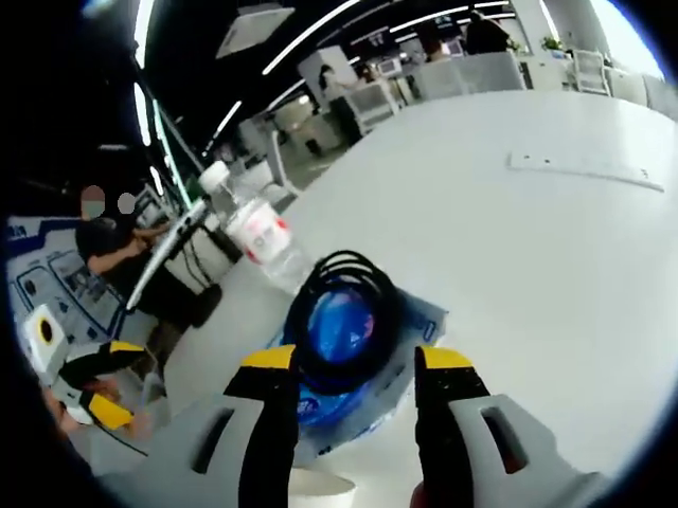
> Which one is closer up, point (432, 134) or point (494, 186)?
point (494, 186)
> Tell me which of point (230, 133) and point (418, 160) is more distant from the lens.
point (230, 133)
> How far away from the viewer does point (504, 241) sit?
17.4 centimetres
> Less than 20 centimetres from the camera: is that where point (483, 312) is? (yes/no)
yes
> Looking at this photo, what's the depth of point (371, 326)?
16.3 centimetres
